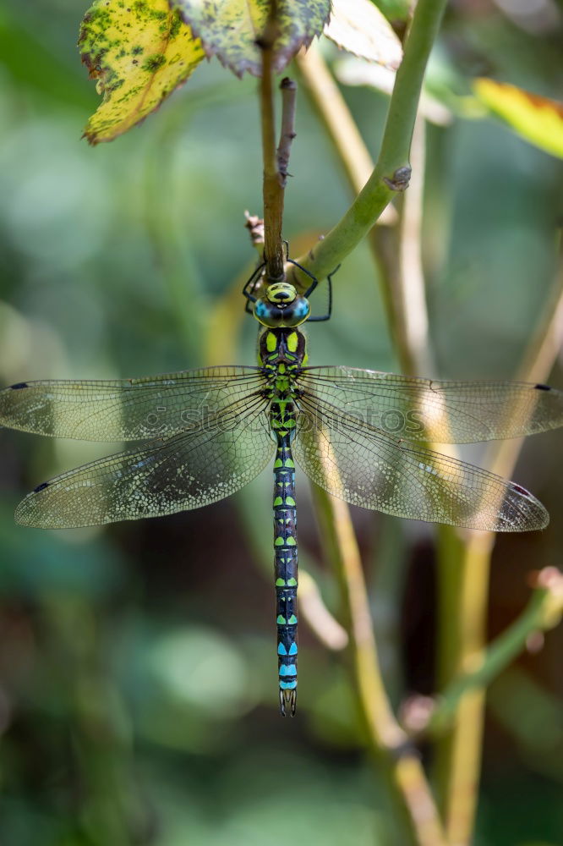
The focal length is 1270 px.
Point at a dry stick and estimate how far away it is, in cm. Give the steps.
Position in the image: (270, 157)
Opposite edges: (270, 5), (273, 279)
Span in pixels = √((273 - 270)² + (279 - 5)²) = 274 px
Physical span ≈ 4.5 cm
Distance = focal length · physical span / span in pixels = 1270 · 4.5 / 274 = 20.9 cm
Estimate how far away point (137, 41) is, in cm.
22.3
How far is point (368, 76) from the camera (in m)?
0.284
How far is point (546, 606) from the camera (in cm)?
28.0
